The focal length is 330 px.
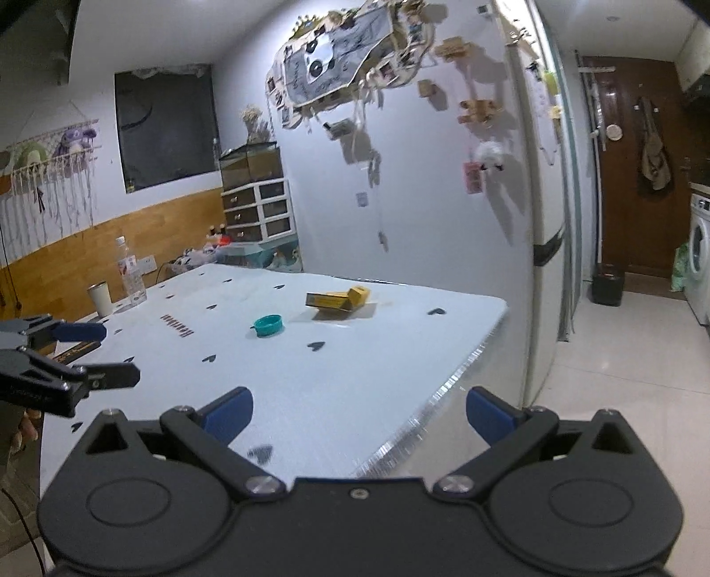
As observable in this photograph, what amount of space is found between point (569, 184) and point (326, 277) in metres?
1.33

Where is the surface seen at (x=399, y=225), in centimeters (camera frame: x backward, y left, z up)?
(-122.4, -13.8, 31.2)

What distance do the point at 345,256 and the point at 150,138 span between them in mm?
1394

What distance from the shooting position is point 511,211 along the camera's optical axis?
916mm

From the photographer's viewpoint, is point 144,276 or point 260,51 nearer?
point 260,51

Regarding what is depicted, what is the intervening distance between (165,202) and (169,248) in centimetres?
27.2

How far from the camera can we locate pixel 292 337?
0.51 m

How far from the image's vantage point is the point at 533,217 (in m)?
0.90

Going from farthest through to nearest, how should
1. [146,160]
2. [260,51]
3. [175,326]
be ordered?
[146,160] → [260,51] → [175,326]

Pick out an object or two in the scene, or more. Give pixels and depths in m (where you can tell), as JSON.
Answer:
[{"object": "clear bottle", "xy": [131, 278]}, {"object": "white cup", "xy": [101, 300], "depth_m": 0.823}]

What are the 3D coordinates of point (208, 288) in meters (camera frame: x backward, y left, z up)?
(-0.894, 0.450, 0.056)

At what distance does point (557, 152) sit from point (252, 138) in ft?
4.61

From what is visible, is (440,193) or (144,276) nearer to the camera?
(440,193)

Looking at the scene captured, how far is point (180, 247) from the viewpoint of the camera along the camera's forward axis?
1.68 metres

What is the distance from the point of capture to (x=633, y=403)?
3.431ft

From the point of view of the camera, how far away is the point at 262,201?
57.64 inches

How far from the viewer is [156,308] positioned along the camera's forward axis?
2.672 feet

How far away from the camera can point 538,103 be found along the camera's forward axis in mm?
803
